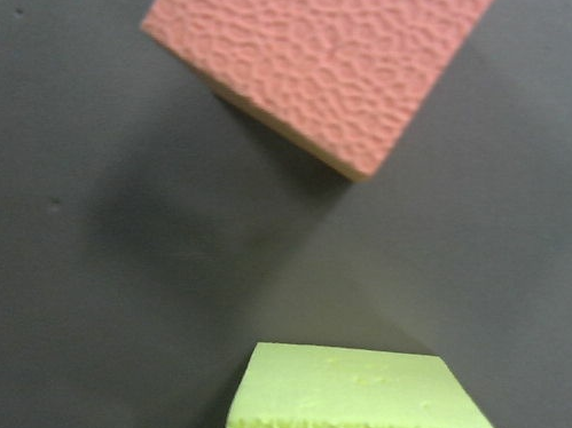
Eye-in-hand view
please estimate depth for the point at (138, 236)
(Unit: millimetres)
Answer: 199mm
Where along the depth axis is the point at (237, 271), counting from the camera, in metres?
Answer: 0.198m
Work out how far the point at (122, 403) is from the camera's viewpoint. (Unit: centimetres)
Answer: 20.0cm
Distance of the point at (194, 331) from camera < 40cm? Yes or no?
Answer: yes
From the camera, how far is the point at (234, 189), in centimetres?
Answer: 19.8cm
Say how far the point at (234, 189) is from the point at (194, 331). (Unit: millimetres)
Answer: 55mm
